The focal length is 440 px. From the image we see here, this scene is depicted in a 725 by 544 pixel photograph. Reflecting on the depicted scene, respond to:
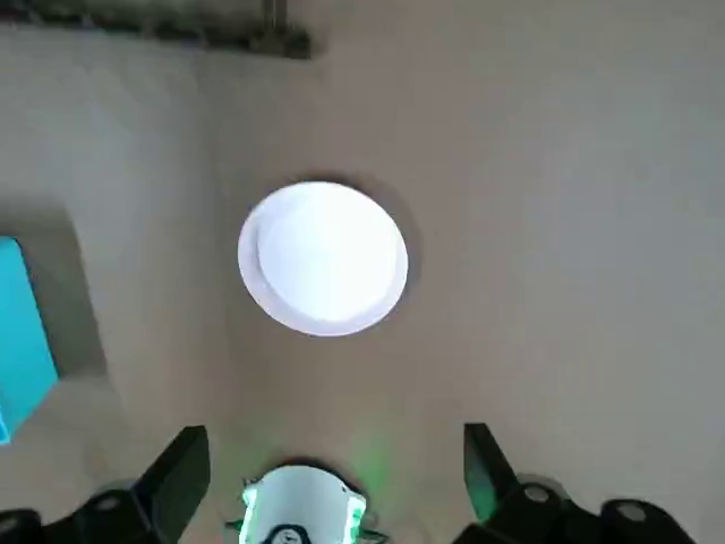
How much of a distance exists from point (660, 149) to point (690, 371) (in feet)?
0.933

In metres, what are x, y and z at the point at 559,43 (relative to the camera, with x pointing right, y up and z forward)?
(0.169, 0.199, 0.376)

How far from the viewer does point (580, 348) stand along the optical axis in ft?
1.702

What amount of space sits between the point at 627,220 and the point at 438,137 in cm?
21.2

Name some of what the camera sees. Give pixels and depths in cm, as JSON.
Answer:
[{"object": "plate", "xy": [323, 258], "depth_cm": 48.7}]

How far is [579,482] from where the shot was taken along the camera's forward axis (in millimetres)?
624

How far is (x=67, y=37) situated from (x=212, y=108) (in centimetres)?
14.1

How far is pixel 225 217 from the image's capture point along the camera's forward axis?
0.473 meters

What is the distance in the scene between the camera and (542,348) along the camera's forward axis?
1.714 feet

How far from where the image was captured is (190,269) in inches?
19.91

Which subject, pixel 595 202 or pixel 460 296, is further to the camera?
pixel 460 296

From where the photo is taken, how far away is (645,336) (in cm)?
50.4

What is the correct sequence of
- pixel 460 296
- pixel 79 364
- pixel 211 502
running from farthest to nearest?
1. pixel 211 502
2. pixel 79 364
3. pixel 460 296

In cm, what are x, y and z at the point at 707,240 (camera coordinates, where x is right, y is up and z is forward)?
(35.3, 3.4, 44.7)

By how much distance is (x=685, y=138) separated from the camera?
15.90 inches

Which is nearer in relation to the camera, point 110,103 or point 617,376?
point 110,103

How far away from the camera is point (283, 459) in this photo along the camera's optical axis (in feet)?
2.112

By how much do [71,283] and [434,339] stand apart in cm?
44.3
